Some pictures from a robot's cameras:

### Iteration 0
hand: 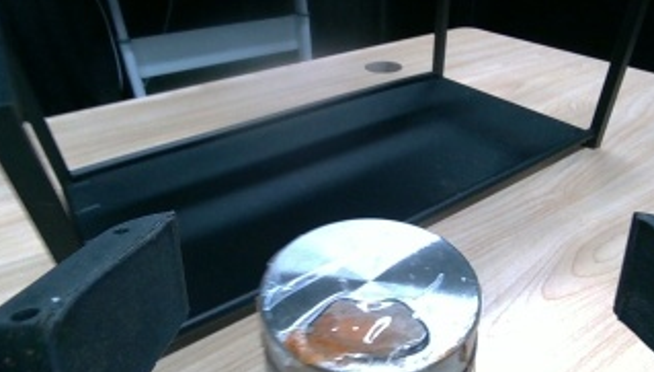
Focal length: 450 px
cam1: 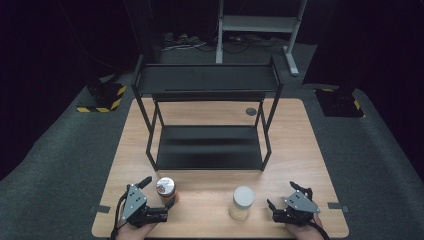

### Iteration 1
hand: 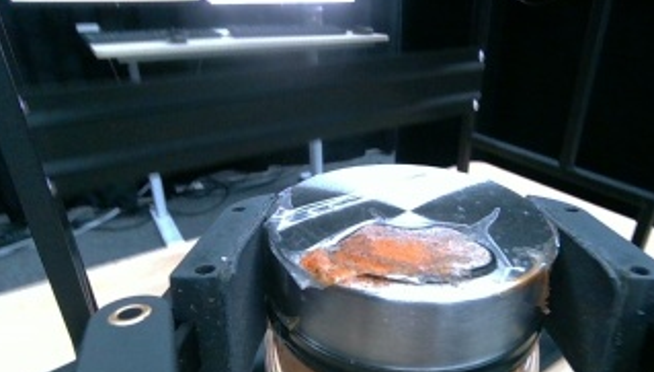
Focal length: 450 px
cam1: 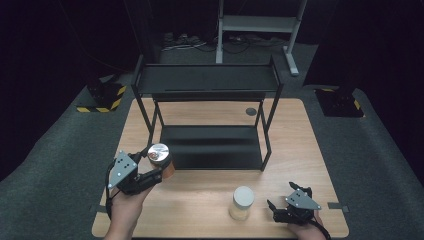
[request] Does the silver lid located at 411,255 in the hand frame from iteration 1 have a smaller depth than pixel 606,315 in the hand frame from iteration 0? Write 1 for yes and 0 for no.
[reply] 1
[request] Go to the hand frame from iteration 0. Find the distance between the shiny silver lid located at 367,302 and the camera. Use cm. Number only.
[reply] 9.5
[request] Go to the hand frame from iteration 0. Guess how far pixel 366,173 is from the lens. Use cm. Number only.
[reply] 29.5
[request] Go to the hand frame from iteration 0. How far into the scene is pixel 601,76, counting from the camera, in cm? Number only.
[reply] 44.5
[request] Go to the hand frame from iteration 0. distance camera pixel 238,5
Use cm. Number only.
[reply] 187.8
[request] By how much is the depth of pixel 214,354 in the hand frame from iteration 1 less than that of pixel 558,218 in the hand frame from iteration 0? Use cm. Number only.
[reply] 17.4
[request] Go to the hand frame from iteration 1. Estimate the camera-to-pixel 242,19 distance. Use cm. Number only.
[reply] 216.6
